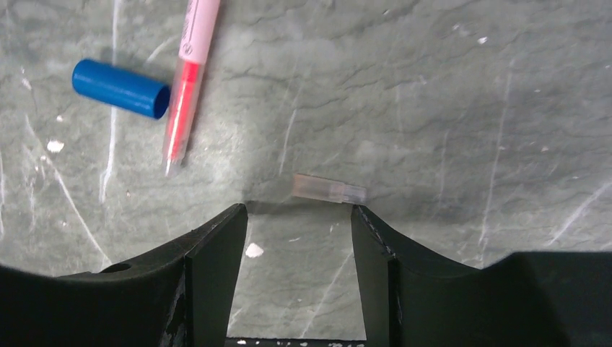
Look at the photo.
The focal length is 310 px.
- Estimate, in the real 3D scene, the distance from the surface at [370, 220] to the surface at [315, 169].
[1] 0.8in [2] 2.9in [3] 0.4in [4] 1.5in
- 4
- quick q: the surface at [377, 318] under 2in from the cam?
[1] No [2] Yes
- 1
- At what distance from the camera does the surface at [116, 15] appear?
[1] 4.6in [2] 2.2in
- 1
- Assess if the surface at [247, 181] is at a larger distance from the camera than the surface at [370, 220].
[1] No [2] Yes
- 2
- From the camera, how far is the surface at [226, 186]?
[1] 5.9in [2] 10.0in
- 1
- I need to know: is the surface at [370, 291] nearer the camera than the surface at [315, 169] is?
[1] No [2] Yes
- 2
- Estimate, in the real 3D scene, the distance from the surface at [116, 15] to the surface at [377, 318].
[1] 5.6in [2] 2.6in [3] 1.2in
- 1
